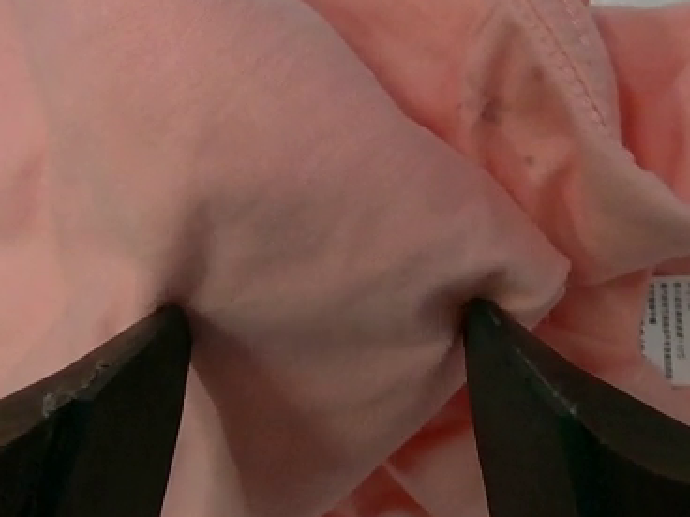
What's the camera's distance to point 177,405? Reply in plain English. Around 14.4 cm.
How far is point 81,398 from me, looking through this camera? Reply in plain English. Depth: 9.8 cm.
Tell me the distance from the camera to the pink shirt seen at 124,107. Reply in plain English. 13.2 cm from the camera.
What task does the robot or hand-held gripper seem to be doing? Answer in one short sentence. It seems to be handling a piece of laundry, perhaps to fold or move it.
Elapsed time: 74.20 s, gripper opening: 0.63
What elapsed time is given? 74.20 s
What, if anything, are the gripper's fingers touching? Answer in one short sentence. The fingers are touching soft pink fabric.
What depth does the camera see point 145,443 at? Reply in plain English. Somewhere near 12.3 cm.
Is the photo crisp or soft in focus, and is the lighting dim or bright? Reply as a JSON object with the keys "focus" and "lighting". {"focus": "soft", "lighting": "dim"}
